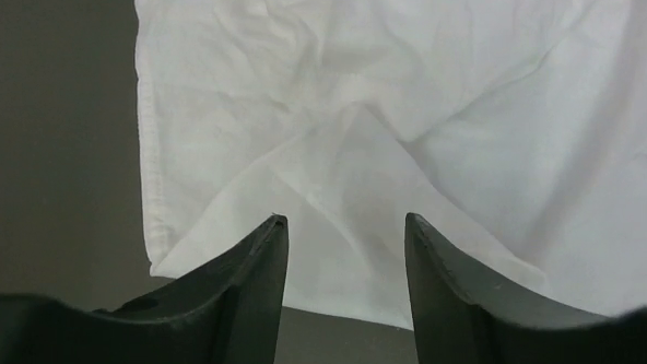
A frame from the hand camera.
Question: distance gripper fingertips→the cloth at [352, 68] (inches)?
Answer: 3.3 inches

